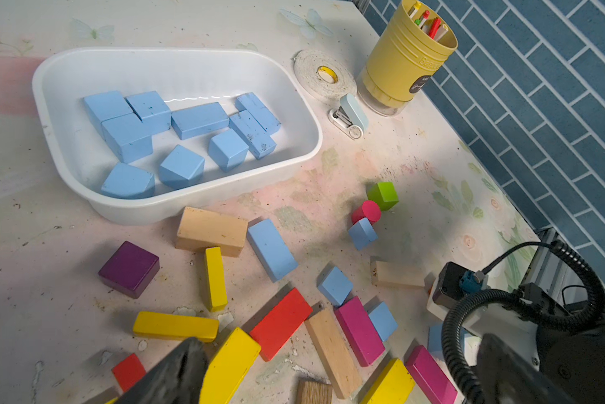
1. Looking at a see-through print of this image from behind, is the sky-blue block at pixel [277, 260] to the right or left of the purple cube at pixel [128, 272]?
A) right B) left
B
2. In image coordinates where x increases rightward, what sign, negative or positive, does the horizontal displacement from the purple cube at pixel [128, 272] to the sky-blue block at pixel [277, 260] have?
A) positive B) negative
A
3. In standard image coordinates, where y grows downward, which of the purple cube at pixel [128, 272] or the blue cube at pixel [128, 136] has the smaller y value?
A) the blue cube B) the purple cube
A
